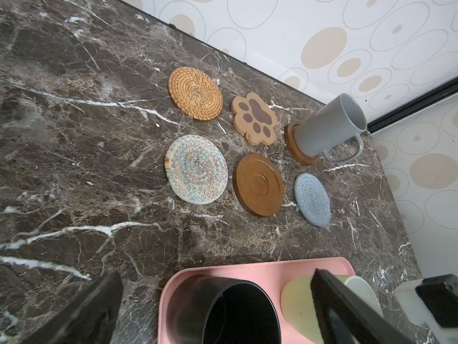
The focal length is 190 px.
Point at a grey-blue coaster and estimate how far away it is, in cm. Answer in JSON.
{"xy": [310, 194], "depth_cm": 41.0}
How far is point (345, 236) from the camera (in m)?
0.429
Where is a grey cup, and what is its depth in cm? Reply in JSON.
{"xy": [339, 122], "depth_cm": 36.1}
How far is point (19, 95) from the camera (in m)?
0.225
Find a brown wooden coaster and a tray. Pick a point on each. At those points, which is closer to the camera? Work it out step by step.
Brown wooden coaster: at (258, 185), depth ≈ 34.7 cm
Tray: at (270, 275), depth ≈ 30.1 cm
Compare the depths: 30.1 < 34.7
Answer: tray
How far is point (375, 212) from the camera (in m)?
0.527
